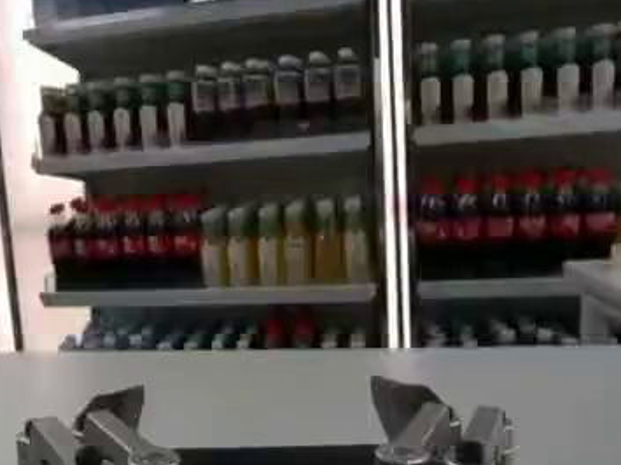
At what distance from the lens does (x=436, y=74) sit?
4.600ft

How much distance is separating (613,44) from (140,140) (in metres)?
1.12

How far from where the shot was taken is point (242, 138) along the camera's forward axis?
58.70 inches

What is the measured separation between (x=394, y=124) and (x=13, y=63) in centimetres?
158.9

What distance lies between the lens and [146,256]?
1471mm

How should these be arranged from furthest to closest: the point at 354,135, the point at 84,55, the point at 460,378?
the point at 84,55, the point at 354,135, the point at 460,378

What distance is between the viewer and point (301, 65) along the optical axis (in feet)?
4.79

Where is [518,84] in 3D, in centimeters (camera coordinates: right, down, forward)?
(46.5, -33.1, 139.5)

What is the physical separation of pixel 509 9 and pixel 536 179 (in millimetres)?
423

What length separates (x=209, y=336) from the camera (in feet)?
5.11

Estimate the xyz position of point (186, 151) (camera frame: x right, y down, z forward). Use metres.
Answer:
(-0.312, -0.200, 1.434)

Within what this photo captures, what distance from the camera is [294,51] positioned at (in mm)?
1695

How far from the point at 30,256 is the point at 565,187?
1.85m

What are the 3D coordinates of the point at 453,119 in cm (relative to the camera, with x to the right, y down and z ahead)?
(32.7, -25.8, 141.2)

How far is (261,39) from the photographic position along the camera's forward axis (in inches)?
62.83

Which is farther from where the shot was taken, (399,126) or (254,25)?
(254,25)

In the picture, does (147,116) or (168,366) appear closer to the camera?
(168,366)

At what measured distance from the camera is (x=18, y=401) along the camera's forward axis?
0.52 metres

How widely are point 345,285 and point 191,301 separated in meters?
0.39

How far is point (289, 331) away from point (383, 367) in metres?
0.91

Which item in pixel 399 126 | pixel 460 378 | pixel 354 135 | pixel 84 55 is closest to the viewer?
pixel 460 378

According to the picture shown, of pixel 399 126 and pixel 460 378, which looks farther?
pixel 399 126

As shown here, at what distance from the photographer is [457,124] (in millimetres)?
1378
